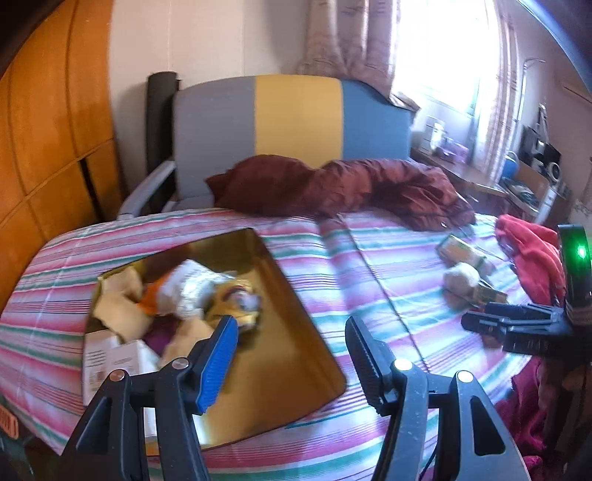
What's the length of the vector from the snack bag at (185, 289) to the point at (301, 229)? [mm] Just the number.
Answer:
266
For the gold tray at (292, 352) and the point at (163, 256), which is farther from the camera?
Answer:
point at (163, 256)
Give me the range from the camera to the plush toy at (237, 307). [mm] Just the number.
Answer:
239
